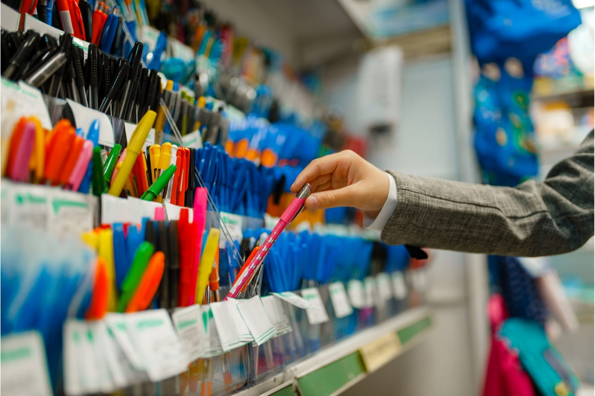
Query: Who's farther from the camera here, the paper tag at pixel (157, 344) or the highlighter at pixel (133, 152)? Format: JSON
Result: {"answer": "highlighter"}
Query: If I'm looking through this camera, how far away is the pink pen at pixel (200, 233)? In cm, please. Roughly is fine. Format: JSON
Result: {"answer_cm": 55}
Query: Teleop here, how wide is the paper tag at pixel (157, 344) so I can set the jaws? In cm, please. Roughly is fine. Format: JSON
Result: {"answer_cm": 3}
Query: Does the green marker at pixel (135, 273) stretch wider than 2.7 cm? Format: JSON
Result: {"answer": false}
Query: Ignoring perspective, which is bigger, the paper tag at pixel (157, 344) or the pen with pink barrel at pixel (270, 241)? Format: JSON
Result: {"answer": "pen with pink barrel"}
